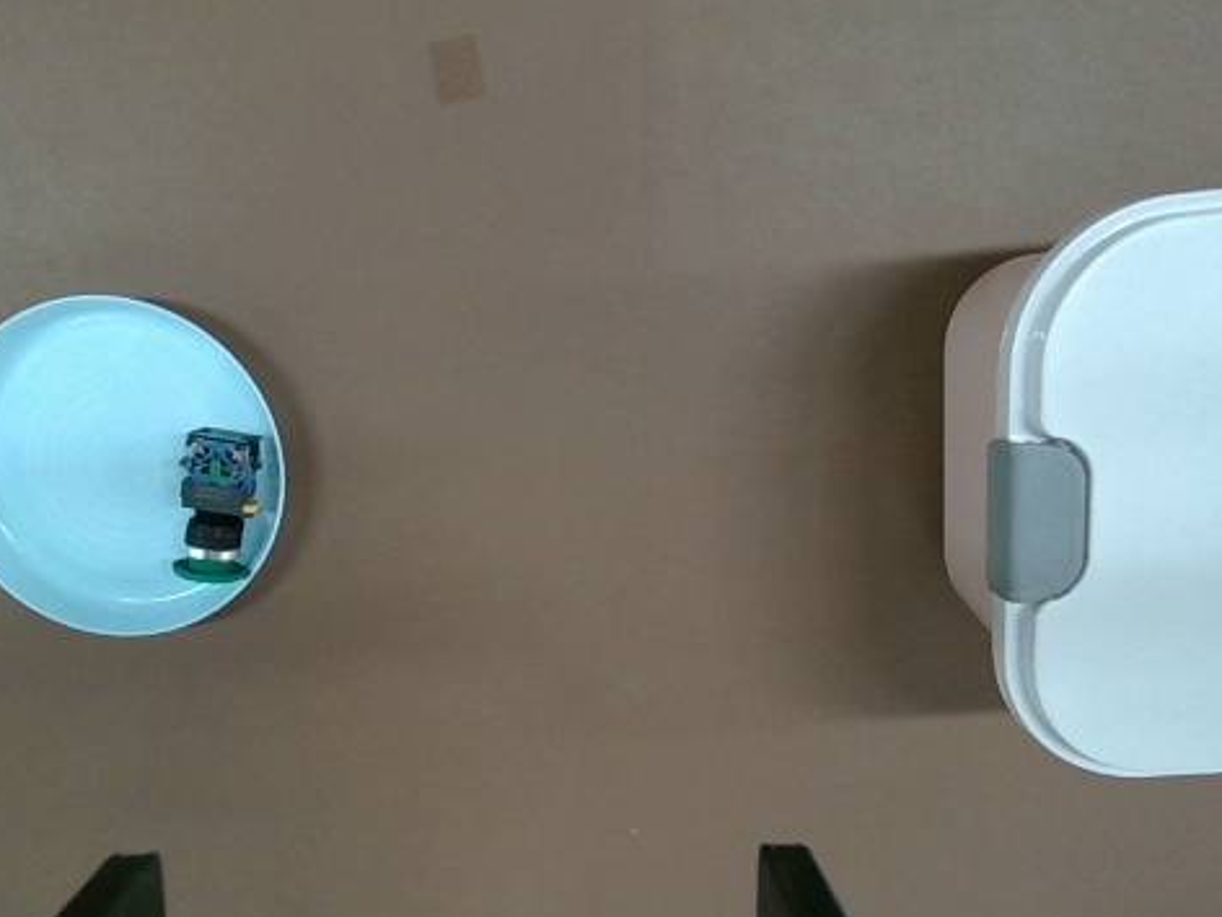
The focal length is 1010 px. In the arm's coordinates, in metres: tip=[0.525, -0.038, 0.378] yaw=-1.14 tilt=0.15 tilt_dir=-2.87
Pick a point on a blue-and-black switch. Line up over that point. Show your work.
Blue-and-black switch: pixel (218, 498)
Where the gripper would land: (528, 433)
Offset right in the picture ≈ -0.160 m
Offset up in the picture ≈ -0.025 m
Picture right, in the arm's axes = (cos(yaw), sin(yaw)) = (cos(-1.14), sin(-1.14)) = (0.418, -0.909)
Picture up, in the arm's axes = (-sin(yaw), cos(yaw)) = (0.909, 0.418)
Move = offset right × picture right + offset up × picture up = -0.160 × (0.418, -0.909) + (-0.025) × (0.909, 0.418) = (-0.090, 0.135) m
Goal = tip + move = (0.525, -0.038) + (-0.090, 0.135) = (0.435, 0.097) m
Distance to move = √((-0.090)² + 0.135²) = 0.162 m
Already lined up (within 0.02 m)? 0.162 ≥ 0.02, so no
